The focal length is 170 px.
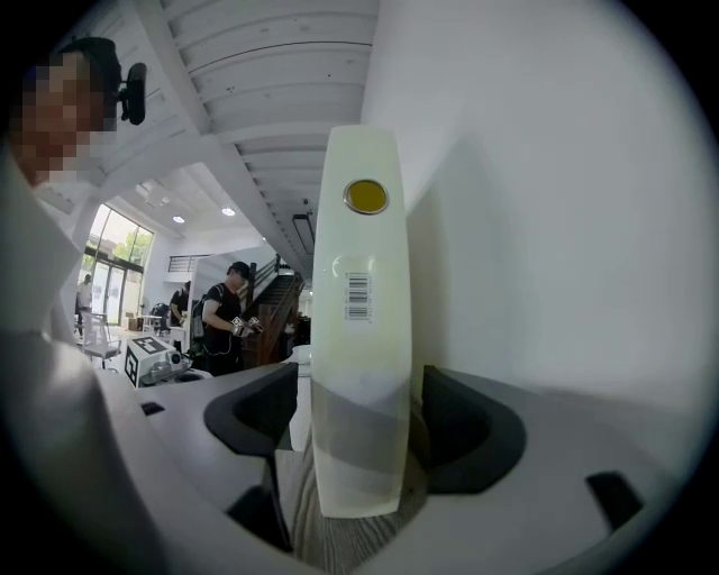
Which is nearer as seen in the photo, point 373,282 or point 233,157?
point 373,282

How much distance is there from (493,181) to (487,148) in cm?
2.9

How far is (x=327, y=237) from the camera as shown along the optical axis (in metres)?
0.120

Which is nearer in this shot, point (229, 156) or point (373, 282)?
point (373, 282)

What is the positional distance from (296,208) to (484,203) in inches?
102.59

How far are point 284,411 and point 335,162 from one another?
0.178 m

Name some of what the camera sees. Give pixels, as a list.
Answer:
- person (224, 313)

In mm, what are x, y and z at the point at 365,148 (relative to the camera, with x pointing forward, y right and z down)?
(124, 5, -116)

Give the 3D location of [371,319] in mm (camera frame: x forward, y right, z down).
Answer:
(88, 6, 19)

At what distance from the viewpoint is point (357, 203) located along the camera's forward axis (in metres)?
0.115

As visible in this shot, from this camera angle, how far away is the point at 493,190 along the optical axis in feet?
0.300

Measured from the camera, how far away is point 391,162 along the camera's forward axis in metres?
0.122

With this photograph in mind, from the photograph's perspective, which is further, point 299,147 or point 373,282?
point 299,147

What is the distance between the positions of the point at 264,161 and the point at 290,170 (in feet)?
0.969

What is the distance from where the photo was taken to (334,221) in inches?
4.82

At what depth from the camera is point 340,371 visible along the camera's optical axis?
0.081 m

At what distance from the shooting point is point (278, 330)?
316.4 centimetres

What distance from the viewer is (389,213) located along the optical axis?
11.2 centimetres
